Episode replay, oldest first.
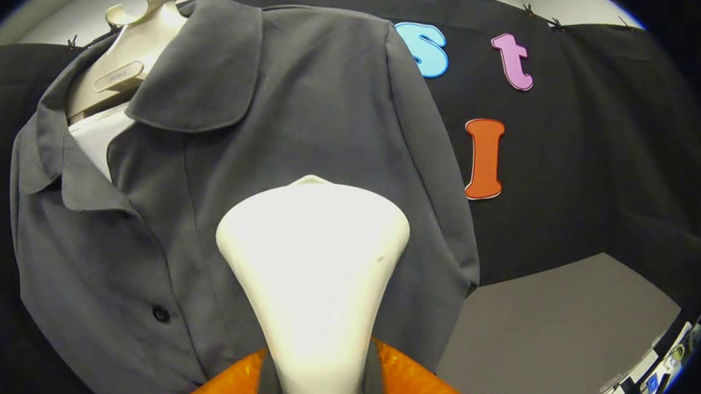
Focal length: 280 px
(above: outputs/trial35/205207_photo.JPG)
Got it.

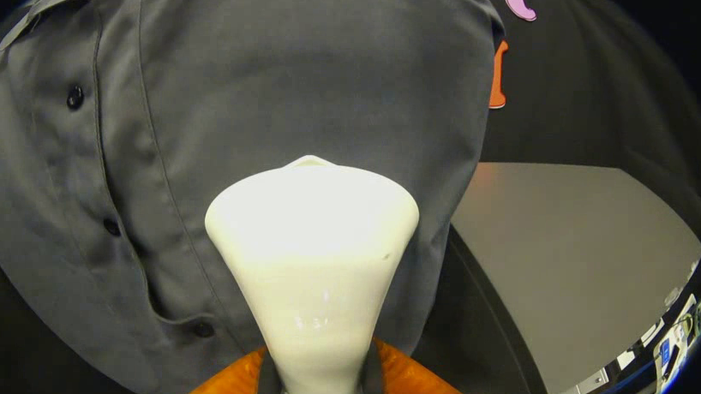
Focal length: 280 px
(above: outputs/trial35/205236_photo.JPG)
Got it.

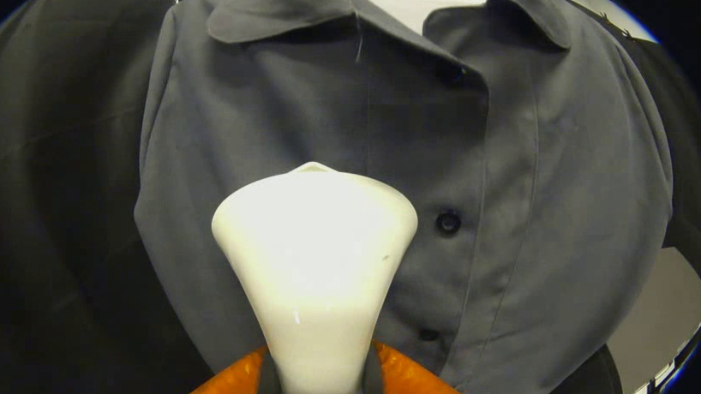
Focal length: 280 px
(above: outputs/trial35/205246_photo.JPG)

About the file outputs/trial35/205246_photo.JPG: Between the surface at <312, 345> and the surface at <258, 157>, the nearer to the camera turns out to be the surface at <312, 345>.
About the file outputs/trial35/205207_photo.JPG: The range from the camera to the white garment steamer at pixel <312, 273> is 11.6cm.
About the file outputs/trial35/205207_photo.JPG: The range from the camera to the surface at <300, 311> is 10.8cm.
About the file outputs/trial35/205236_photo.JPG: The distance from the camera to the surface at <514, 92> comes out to 82.9cm.
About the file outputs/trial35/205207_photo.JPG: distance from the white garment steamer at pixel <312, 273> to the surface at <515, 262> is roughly 122.6cm
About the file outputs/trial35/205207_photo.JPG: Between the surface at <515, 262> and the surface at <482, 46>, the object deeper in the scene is the surface at <515, 262>.
